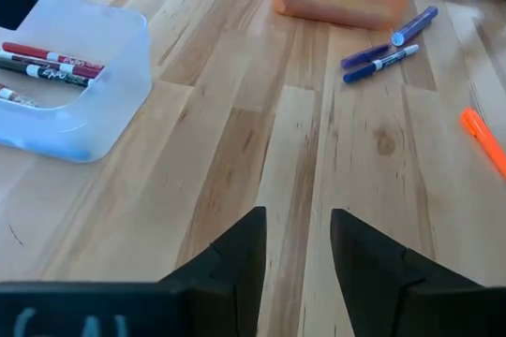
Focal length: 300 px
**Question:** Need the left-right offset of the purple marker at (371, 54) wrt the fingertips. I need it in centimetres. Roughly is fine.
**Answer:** Right by 11cm.

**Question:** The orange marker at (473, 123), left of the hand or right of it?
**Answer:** Right.

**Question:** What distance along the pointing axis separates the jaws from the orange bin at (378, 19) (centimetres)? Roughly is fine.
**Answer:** 36cm.

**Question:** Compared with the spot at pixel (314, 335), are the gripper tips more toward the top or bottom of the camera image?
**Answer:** Top.

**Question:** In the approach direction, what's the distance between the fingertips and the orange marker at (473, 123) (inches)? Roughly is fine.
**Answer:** 8in.

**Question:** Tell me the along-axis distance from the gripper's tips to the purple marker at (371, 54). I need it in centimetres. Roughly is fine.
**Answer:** 30cm.

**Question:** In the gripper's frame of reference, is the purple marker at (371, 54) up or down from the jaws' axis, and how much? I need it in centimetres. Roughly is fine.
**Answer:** Up by 6cm.

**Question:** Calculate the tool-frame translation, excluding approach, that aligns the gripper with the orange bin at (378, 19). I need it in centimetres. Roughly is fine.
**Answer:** Right by 13cm, up by 11cm.

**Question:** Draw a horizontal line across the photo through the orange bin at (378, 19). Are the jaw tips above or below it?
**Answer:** Below.

